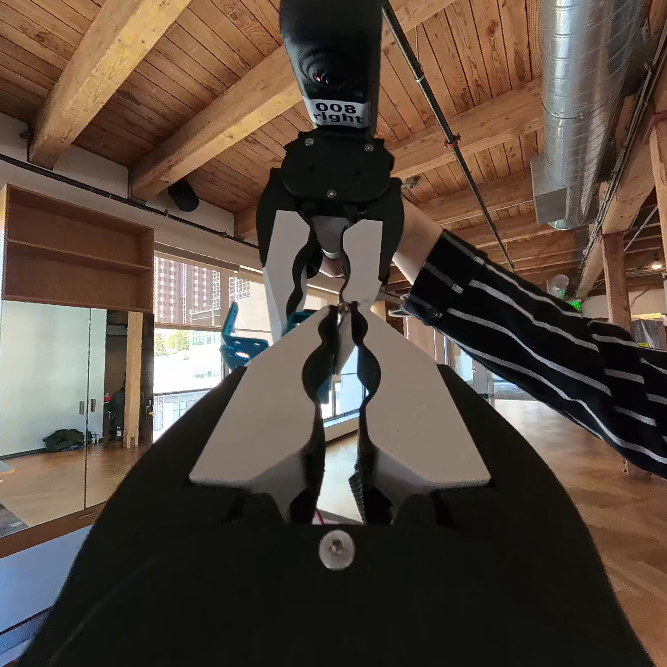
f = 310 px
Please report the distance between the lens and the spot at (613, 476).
~343.8 cm
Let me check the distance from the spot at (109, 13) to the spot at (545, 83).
~229.2 cm
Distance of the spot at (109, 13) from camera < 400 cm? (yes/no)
Yes
